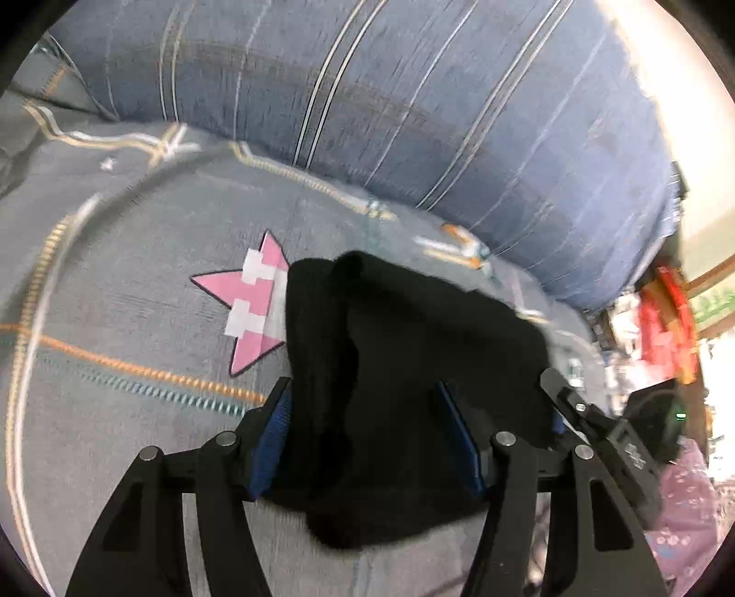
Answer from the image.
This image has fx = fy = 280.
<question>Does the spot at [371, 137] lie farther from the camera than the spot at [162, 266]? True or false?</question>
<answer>true</answer>
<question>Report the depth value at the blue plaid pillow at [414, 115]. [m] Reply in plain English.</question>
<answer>0.232 m.</answer>
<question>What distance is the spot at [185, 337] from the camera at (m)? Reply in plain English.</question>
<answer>About 0.130 m from the camera.</answer>
